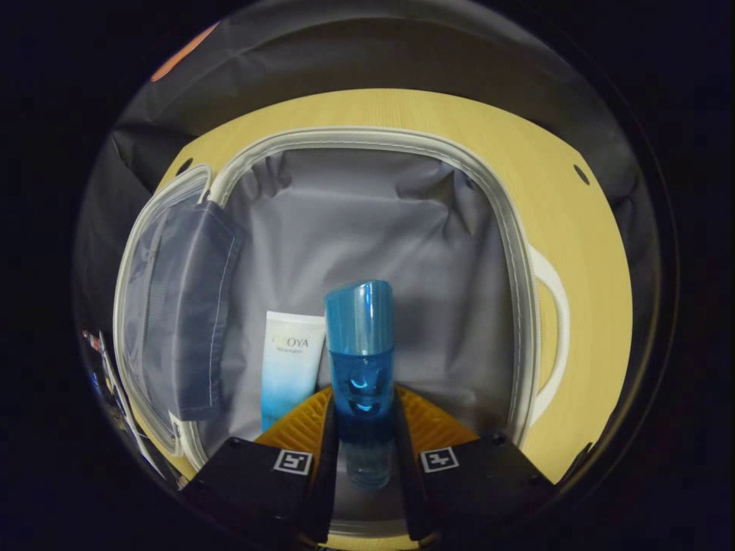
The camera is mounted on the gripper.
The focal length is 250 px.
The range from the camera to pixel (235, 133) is 36.1 cm.
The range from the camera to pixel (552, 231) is 21.9 cm.
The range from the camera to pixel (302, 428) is 8.6 cm.
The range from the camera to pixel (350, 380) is 10.5 cm.
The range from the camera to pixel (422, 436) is 7.9 cm.
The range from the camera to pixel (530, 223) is 22.5 cm.
